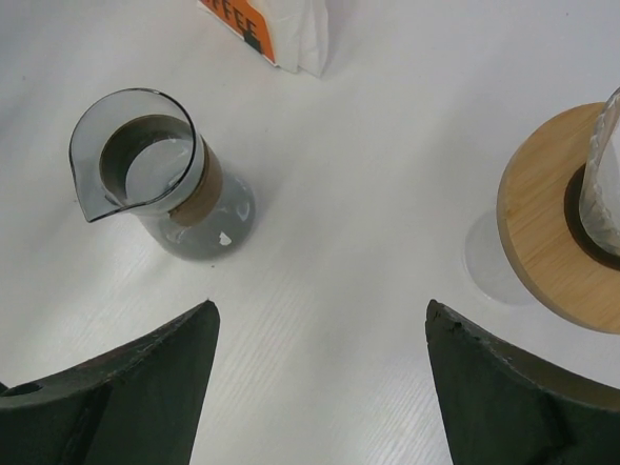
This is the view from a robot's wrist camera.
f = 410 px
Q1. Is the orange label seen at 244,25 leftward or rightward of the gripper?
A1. Left.

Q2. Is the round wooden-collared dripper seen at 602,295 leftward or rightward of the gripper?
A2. Right.

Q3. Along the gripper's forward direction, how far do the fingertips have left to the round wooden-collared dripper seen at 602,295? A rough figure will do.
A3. About 1 in along the axis.

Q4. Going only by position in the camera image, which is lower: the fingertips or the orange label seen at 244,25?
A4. The fingertips are lower in the camera image.

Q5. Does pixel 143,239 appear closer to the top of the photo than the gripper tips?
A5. Yes.

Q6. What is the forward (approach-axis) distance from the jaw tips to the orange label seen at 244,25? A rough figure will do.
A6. Still 12 in.

